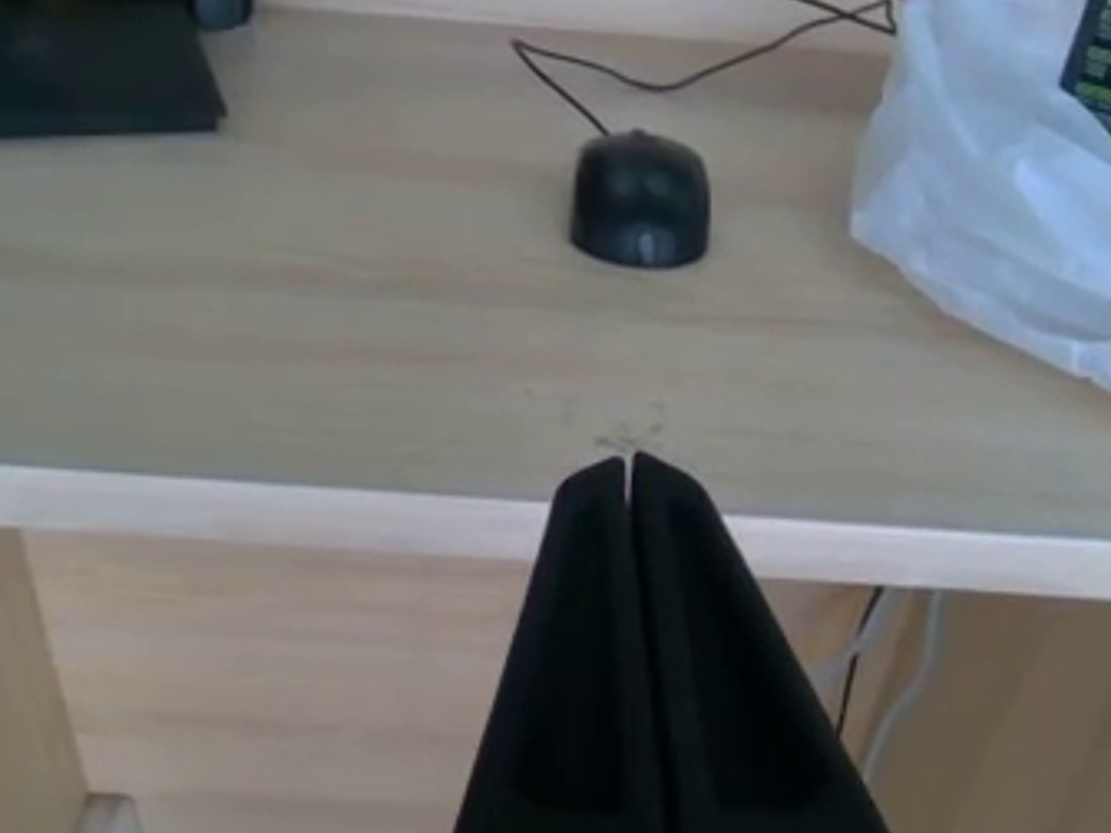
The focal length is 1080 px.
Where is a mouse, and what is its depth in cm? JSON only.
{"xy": [643, 199], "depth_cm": 40.1}
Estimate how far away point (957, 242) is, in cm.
36.9
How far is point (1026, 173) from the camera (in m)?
0.337
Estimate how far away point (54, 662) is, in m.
0.976
